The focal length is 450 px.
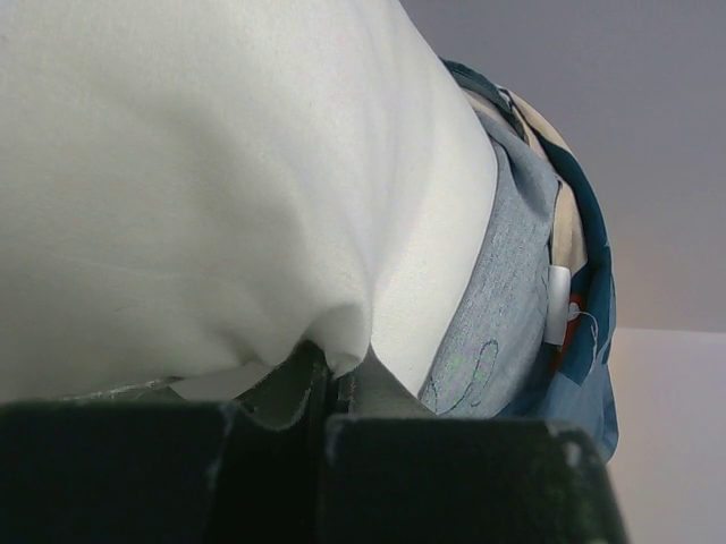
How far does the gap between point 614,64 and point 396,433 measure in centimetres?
57.2

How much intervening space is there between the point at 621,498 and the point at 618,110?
64.6 centimetres

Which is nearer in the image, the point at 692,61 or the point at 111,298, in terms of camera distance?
the point at 111,298

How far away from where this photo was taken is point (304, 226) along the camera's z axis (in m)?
0.11

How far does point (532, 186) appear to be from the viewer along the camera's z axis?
206mm

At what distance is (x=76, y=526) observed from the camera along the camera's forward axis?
29mm

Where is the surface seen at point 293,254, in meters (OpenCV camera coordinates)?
(-0.017, -0.005, 0.113)

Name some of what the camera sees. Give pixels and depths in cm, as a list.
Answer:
- pillowcase [261, 170]: 10.7 cm
- white pillow [204, 170]: 10.7 cm

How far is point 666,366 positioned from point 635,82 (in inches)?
23.10

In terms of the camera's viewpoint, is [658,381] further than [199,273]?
Yes

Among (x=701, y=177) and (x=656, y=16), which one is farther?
(x=701, y=177)

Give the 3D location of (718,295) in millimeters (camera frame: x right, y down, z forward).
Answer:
(595, 34, 731)

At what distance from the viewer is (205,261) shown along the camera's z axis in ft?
0.38

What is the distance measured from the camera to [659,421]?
788 mm

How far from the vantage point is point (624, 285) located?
31.47 inches

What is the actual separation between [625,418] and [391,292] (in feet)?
2.85

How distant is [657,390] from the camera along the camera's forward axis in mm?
818

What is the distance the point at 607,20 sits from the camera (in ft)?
1.45
